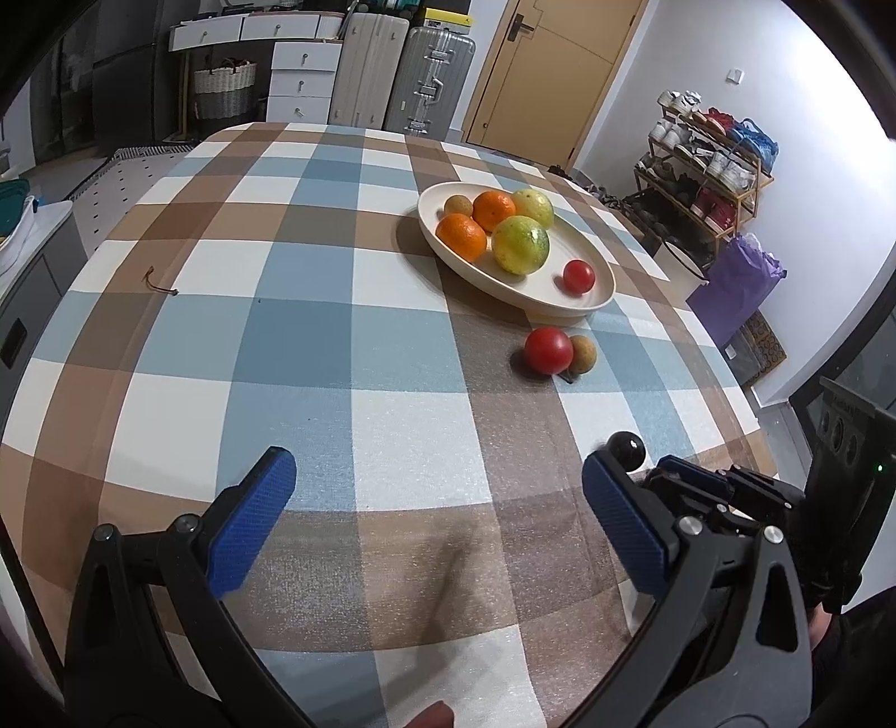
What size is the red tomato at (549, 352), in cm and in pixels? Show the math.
Physical size ≈ 3.0 cm
Edges: (549, 327), (549, 374)
Size in the image = 374 - 327 = 47 px
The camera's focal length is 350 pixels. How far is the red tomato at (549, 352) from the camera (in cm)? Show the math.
Distance = focal length · physical size / size in the image = 350 · 3.0 / 47 = 22.3 cm
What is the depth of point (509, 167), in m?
0.529
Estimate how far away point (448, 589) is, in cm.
12.4
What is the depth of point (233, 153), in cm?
32.8
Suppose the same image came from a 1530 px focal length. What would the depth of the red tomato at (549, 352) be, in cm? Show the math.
Distance = focal length · physical size / size in the image = 1530 · 3.0 / 47 = 97.7 cm
